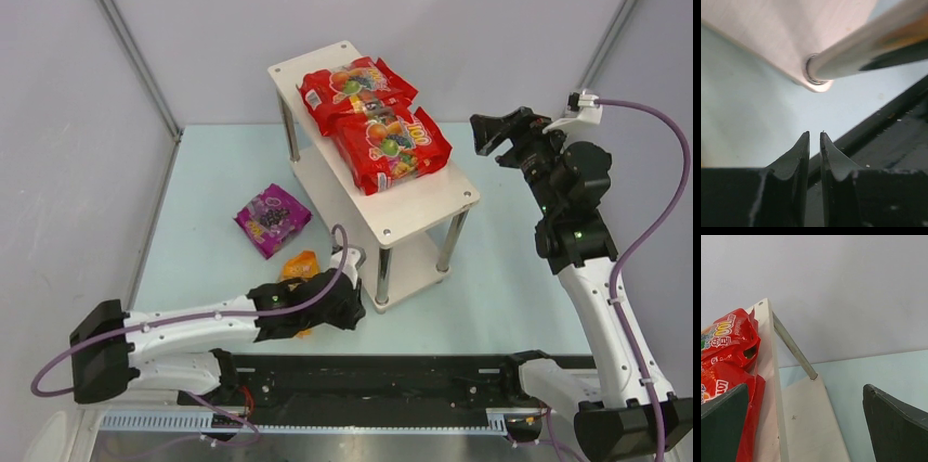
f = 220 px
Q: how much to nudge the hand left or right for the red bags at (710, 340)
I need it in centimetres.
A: 13.8 centimeters left.
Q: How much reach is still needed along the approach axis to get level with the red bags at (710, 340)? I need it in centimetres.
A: 14.1 centimeters.
